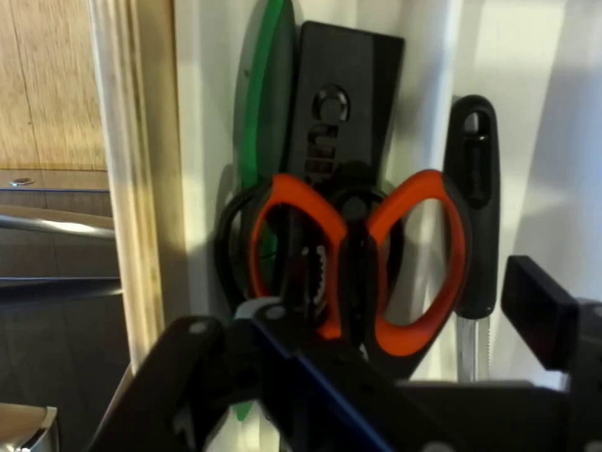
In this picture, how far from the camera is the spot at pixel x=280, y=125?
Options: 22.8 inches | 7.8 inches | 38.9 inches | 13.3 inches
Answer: 7.8 inches
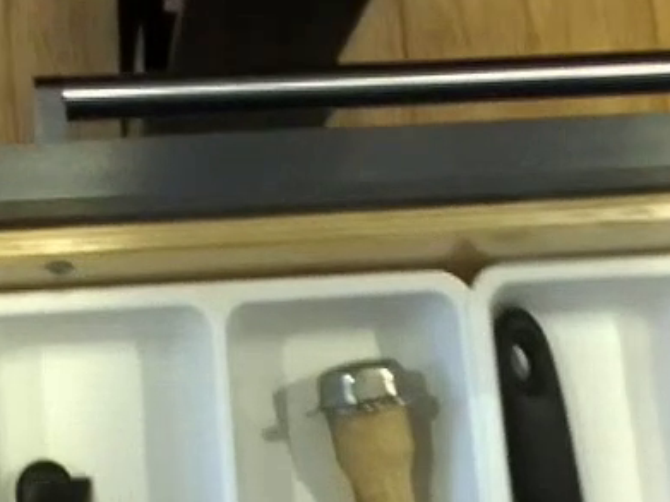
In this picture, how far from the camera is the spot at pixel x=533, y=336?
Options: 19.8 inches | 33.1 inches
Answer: 19.8 inches
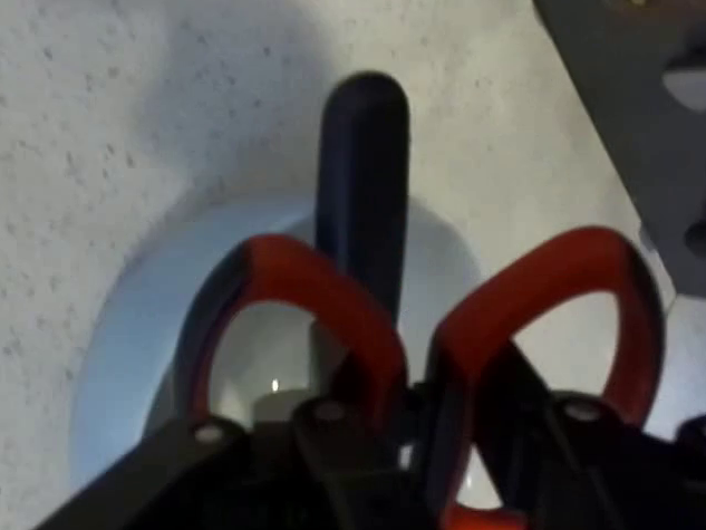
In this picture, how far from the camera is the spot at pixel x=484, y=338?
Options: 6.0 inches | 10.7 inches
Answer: 6.0 inches
